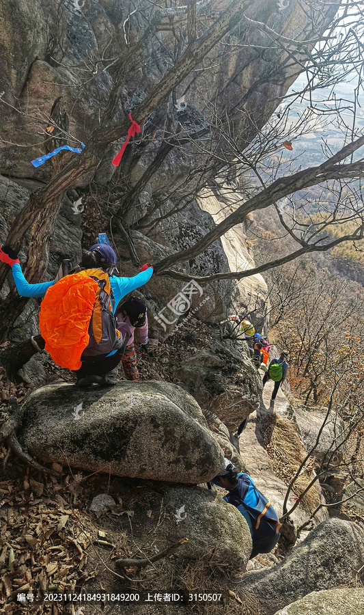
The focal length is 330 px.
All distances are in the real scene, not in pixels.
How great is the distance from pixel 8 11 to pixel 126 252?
4362 mm

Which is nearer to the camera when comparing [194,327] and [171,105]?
[171,105]

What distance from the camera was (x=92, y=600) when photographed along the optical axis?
2.78 meters

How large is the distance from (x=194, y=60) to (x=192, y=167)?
17.5ft

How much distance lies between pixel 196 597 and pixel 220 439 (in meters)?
3.13

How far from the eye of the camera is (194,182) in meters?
9.65

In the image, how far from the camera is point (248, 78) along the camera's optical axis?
1325 centimetres

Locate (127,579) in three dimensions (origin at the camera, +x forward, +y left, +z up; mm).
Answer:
(2951, 485, -2409)

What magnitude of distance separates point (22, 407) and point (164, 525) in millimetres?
1995

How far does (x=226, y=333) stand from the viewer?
898 centimetres

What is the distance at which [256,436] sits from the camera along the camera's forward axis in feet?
32.6

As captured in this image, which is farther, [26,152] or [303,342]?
[303,342]

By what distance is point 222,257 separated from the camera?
969cm

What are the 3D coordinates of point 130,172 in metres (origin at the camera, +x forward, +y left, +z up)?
(8.12, 1.25, 3.29)

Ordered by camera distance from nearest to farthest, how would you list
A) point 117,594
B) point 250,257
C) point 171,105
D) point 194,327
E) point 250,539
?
point 117,594, point 250,539, point 171,105, point 194,327, point 250,257

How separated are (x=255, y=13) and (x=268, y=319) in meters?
12.9

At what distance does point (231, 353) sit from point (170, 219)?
391 centimetres

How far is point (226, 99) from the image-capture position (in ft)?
43.3

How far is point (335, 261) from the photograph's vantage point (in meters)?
49.5

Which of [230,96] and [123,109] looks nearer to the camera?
[123,109]

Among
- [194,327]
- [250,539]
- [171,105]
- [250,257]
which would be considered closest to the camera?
[250,539]

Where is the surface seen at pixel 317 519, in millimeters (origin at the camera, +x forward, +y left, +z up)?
(8086, -3304, -5155)

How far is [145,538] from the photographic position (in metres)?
3.38
